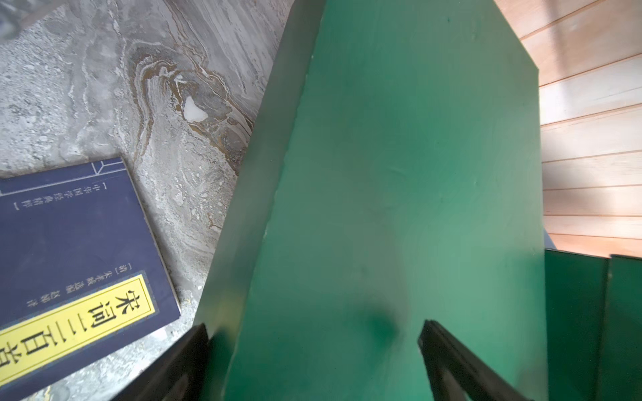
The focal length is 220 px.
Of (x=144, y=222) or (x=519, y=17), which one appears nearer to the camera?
(x=144, y=222)

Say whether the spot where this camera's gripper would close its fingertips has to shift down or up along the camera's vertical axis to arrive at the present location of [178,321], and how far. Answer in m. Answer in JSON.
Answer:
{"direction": "down", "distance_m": 0.049}

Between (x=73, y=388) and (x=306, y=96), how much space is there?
264 mm

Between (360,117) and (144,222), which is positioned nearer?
(360,117)

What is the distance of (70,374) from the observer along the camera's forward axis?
0.155 metres

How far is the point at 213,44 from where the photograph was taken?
0.215 meters

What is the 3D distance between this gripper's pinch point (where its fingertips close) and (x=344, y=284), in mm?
28

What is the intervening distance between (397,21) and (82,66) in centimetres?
22.5

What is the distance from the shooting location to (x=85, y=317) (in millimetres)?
162

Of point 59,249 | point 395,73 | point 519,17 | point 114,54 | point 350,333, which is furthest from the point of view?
point 519,17

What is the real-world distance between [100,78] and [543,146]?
579 mm

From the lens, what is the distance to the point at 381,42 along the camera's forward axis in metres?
0.105

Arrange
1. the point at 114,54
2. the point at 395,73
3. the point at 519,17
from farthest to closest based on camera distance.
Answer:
the point at 519,17, the point at 114,54, the point at 395,73

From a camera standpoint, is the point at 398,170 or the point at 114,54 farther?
the point at 114,54

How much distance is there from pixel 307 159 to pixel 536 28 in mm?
378

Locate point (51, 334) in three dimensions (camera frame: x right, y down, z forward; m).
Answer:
(-0.180, 0.083, 0.153)

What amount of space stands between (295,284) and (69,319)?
0.193 metres

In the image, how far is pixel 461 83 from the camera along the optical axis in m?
0.138

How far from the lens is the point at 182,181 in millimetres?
204

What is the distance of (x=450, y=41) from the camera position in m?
0.135

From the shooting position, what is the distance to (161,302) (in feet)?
0.603

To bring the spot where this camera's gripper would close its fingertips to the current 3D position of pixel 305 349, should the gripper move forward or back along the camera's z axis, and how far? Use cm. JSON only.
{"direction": "back", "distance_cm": 2.2}

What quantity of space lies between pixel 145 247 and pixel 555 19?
47.8 centimetres

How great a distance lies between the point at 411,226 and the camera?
103mm

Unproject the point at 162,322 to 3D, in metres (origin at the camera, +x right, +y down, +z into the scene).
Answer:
(-0.125, 0.089, 0.183)

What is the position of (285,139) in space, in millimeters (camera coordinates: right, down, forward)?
(-11, -22, 80)

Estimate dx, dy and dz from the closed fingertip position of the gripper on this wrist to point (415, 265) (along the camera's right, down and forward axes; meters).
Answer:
(0.046, -0.024, 0.008)
